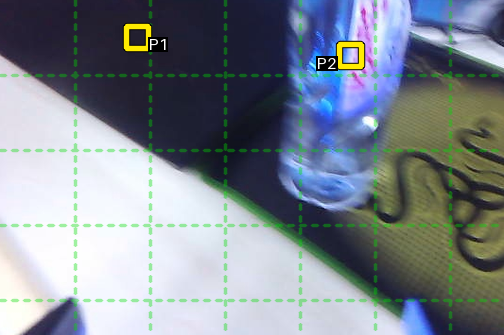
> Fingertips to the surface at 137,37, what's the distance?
It's 316 millimeters.
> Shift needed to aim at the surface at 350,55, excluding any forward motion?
Translate 36 millimeters to the right and 9 millimeters up.
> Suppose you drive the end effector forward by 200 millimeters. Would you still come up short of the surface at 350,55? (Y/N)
N
